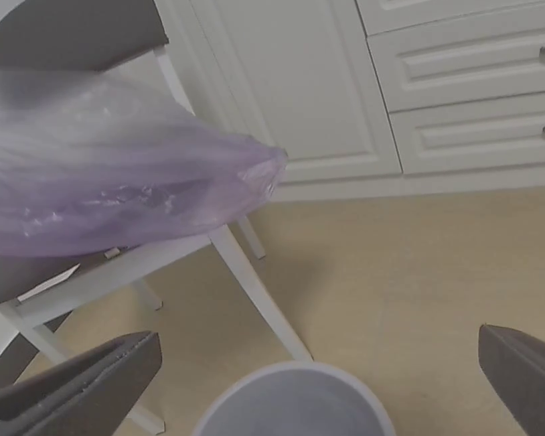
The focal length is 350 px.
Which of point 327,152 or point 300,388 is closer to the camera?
point 300,388

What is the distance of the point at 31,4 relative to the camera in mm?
538

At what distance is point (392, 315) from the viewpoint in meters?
0.656

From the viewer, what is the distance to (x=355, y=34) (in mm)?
650

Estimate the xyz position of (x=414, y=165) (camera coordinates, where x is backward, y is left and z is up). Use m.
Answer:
(-0.818, -0.355, 0.125)

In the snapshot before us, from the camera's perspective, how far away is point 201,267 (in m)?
1.033

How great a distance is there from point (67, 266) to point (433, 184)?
0.811 meters

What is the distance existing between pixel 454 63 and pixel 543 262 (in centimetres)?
44.1

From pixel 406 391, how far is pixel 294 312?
0.301 meters

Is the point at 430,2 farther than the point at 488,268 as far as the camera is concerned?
No

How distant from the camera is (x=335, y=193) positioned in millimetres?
1007

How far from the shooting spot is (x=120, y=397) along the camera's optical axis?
7.9 cm

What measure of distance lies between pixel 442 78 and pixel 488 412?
2.036 ft

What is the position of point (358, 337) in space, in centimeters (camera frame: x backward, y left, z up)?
(-65.3, -16.2, -23.3)

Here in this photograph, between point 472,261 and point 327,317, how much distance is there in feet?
1.064

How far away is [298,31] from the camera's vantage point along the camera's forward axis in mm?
699

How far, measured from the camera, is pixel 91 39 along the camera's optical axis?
589 millimetres

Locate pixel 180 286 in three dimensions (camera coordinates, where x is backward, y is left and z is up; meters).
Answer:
(-0.998, 0.264, -0.198)

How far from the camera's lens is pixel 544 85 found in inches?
20.85

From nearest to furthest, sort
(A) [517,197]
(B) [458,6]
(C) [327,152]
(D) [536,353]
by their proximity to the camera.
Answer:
(D) [536,353]
(B) [458,6]
(A) [517,197]
(C) [327,152]

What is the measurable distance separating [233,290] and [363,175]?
45.5 cm

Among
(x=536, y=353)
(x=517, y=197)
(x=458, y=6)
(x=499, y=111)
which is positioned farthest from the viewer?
(x=517, y=197)
